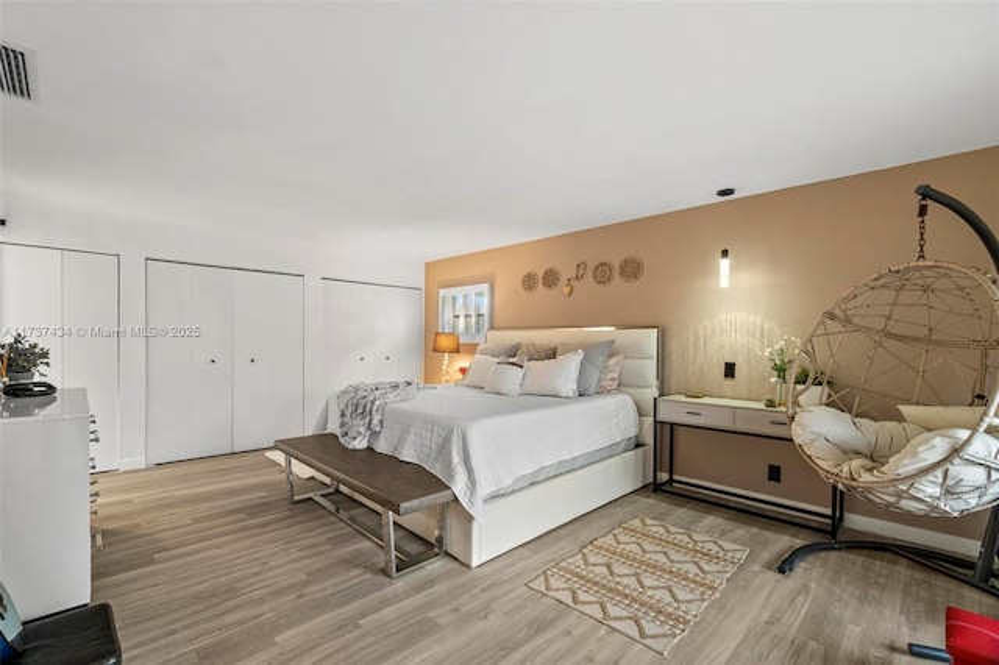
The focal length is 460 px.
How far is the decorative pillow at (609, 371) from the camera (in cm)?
407.4
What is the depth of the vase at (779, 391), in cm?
332.8
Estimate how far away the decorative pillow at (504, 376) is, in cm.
405.5
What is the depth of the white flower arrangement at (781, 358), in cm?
335.9
